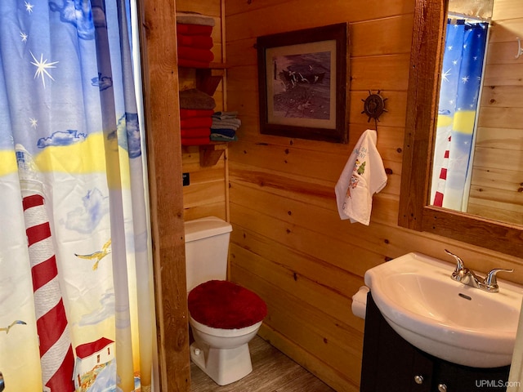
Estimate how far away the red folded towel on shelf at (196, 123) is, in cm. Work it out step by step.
Endpoints: (180, 123), (212, 122)
Physical size ≈ 17.8 cm
Size in pixels = sqrt((212 - 180)^2 + (123 - 122)^2) = 32 px
Focal length ≈ 420 px
Depth = focal length * physical size / size in pixels = 420 * 17.8 / 32 = 233.6 cm
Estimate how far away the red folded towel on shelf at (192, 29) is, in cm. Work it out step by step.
Endpoints: (176, 28), (212, 30)
Physical size ≈ 19.0 cm
Size in pixels = sqrt((212 - 176)^2 + (30 - 28)^2) = 36 px
Depth = focal length * physical size / size in pixels = 420 * 19.0 / 36 = 221.7 cm
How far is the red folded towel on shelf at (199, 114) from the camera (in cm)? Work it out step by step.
Endpoints: (179, 114), (213, 114)
Physical size ≈ 18.7 cm
Size in pixels = 213 - 179 = 34 px
Depth = focal length * physical size / size in pixels = 420 * 18.7 / 34 = 231.0 cm
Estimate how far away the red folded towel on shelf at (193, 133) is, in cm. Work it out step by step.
Endpoints: (180, 134), (210, 132)
Physical size ≈ 16.9 cm
Size in pixels = sqrt((210 - 180)^2 + (134 - 132)^2) = 30 px
Depth = focal length * physical size / size in pixels = 420 * 16.9 / 30 = 236.6 cm
